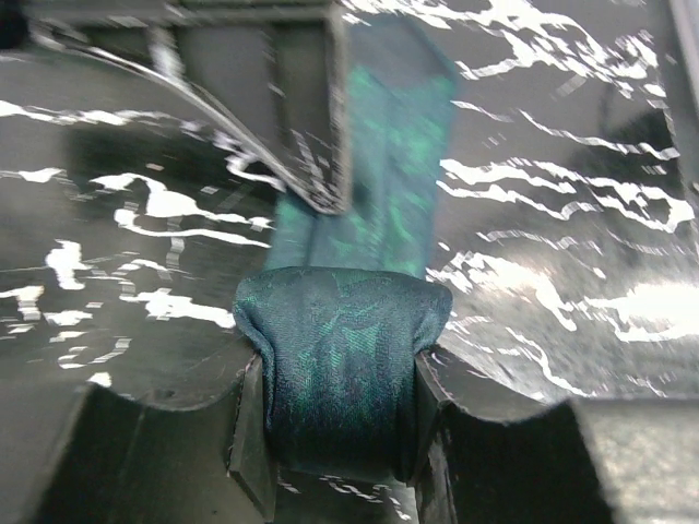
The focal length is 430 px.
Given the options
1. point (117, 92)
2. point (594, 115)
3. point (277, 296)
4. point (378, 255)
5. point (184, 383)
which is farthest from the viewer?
point (594, 115)

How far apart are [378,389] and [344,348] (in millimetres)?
12

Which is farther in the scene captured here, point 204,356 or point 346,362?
point 204,356

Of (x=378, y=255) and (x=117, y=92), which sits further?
(x=117, y=92)

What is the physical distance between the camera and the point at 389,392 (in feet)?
0.31

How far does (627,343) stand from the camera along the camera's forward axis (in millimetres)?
184

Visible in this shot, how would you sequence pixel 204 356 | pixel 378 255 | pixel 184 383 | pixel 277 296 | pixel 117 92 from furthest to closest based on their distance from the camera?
pixel 117 92, pixel 378 255, pixel 204 356, pixel 277 296, pixel 184 383

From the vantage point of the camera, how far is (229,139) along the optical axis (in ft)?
0.68

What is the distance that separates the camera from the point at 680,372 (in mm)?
181

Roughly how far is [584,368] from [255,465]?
0.15 meters

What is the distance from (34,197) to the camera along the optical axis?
0.612 ft

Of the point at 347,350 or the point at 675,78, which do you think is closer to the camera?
the point at 347,350

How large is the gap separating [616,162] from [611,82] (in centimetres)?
6.1

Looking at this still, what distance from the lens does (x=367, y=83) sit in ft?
0.76

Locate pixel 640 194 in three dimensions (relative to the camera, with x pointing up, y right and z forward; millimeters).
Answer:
(37, 150, 218)

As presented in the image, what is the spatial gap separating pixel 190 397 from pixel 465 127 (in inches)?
7.93

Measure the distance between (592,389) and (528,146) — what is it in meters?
0.12

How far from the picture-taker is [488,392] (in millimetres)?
77

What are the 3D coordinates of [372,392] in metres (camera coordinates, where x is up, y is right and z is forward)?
(-0.028, 0.005, 0.095)

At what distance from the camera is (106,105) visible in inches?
8.27

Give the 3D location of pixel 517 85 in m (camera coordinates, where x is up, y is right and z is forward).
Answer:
(0.103, 0.095, 0.242)

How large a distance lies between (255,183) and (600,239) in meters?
0.17

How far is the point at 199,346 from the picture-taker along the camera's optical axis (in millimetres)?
167
